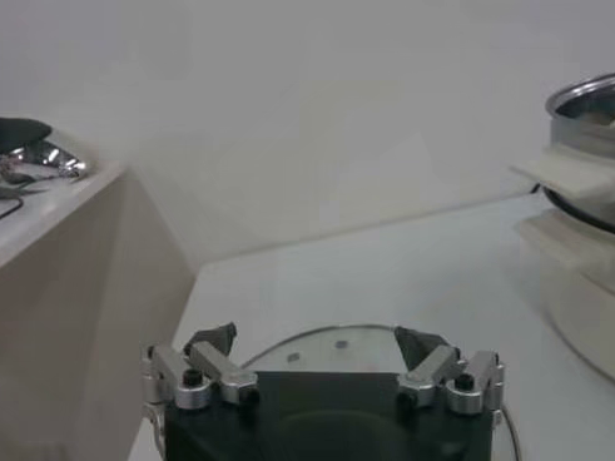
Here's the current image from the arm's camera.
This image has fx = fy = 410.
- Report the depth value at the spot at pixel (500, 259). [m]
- It's 0.546 meters away.
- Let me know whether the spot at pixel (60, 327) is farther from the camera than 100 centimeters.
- no
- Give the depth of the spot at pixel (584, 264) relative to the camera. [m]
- Approximately 0.298 meters.
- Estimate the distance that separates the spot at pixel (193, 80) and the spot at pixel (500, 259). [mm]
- Close to 505 millimeters.
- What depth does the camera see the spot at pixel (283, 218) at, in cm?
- That's 70.6 centimeters.
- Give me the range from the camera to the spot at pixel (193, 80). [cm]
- Approximately 61.4 centimeters.
